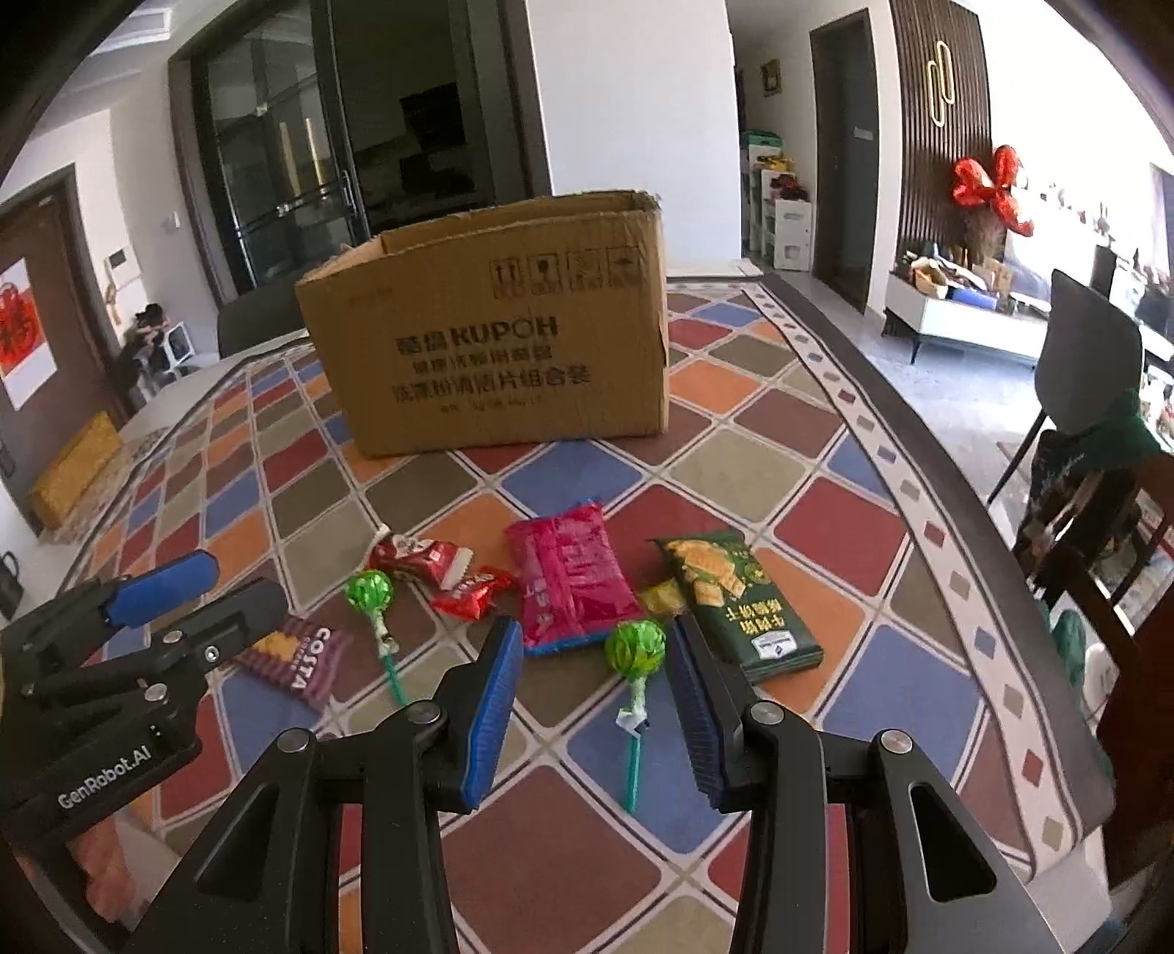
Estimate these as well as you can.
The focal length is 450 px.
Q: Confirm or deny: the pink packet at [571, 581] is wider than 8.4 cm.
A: nope
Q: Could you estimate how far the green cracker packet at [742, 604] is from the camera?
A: 18.0 cm
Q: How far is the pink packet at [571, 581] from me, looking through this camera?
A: 20.3 cm
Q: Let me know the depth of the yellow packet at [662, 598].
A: 19.3 cm
